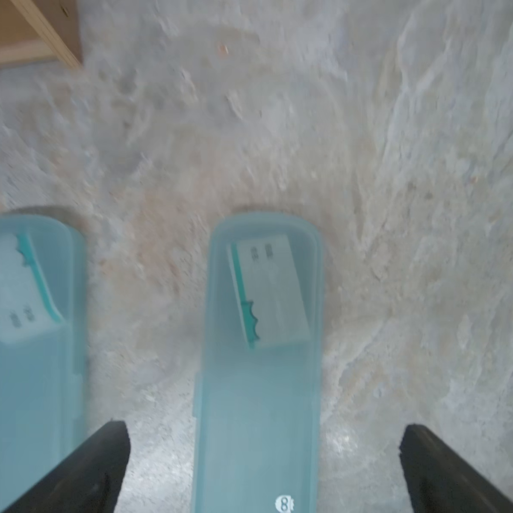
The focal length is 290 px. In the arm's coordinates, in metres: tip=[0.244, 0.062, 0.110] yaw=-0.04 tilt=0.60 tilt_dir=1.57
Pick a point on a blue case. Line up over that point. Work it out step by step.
Blue case: at (17, 414)
Where the gripper would land: (270, 368)
Error right in the image ≈ -0.171 m
Error up in the image ≈ -0.030 m
Image right, in the arm's axes = (cos(yaw), sin(yaw)) = (cos(-0.04), sin(-0.04)) = (0.999, -0.040)
Image up, in the arm's axes = (-sin(yaw), cos(yaw)) = (0.040, 0.999)
Move = error right × image right + error up × image up = -0.171 × (0.999, -0.040) + (-0.030) × (0.040, 0.999) = (-0.172, -0.023) m
New position = tip + move = (0.244, 0.062) + (-0.172, -0.023) = (0.072, 0.039) m
Distance to move = √((-0.172)² + (-0.023)²) = 0.174 m
Lined up already (within 0.02 m)? 0.174 ≥ 0.02, so no
